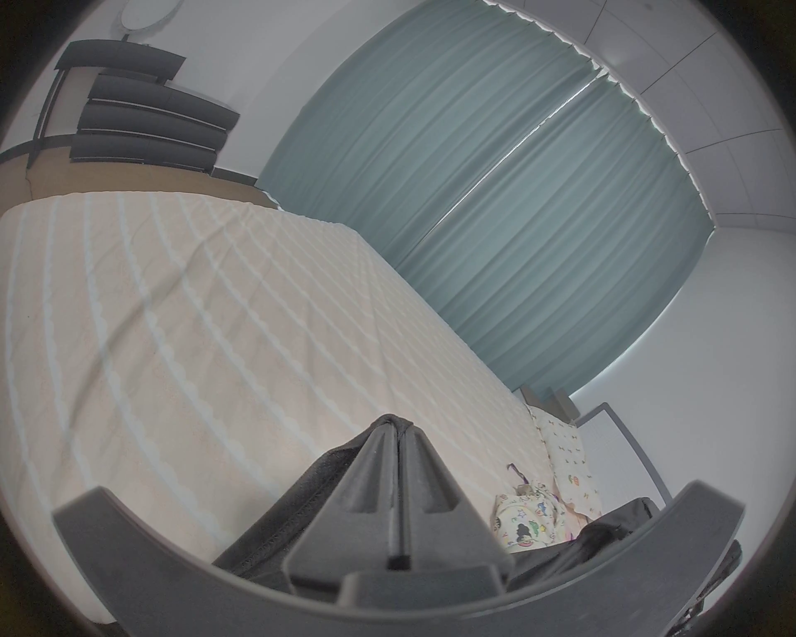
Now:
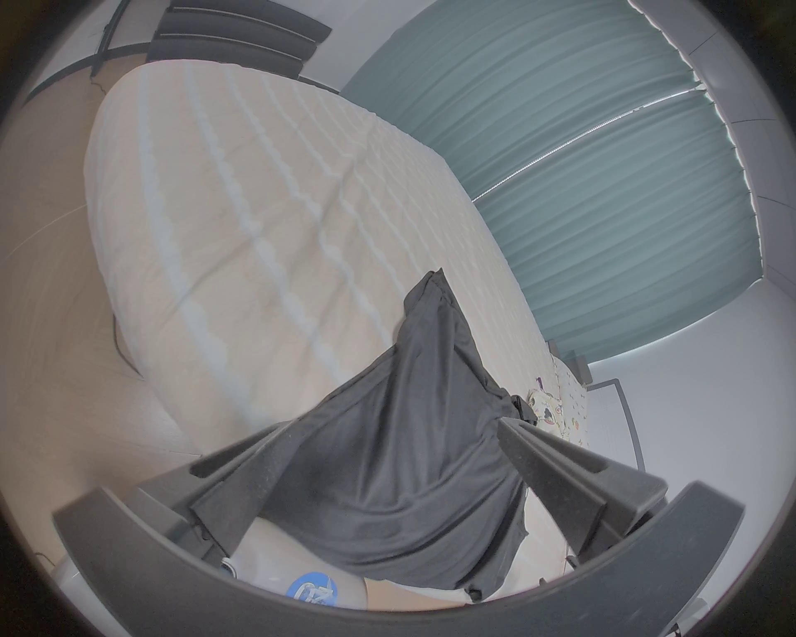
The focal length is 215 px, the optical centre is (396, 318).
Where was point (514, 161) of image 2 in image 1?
[434, 215]
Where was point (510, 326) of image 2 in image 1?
[452, 423]
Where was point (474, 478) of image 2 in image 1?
out of view
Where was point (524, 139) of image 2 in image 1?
[439, 190]
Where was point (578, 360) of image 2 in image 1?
[558, 395]
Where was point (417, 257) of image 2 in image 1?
[232, 423]
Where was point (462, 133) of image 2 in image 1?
[377, 200]
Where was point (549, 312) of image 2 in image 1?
[512, 359]
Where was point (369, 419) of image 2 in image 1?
out of view
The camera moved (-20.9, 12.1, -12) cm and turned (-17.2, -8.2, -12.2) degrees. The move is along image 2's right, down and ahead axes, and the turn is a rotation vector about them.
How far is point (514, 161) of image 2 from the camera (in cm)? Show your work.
In image 1: (434, 215)
Lens distortion: too large to triangulate
Depth ≈ 116.1 cm
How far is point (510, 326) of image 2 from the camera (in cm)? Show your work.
In image 1: (452, 423)
Lens distortion: too large to triangulate
Depth ≈ 68.0 cm
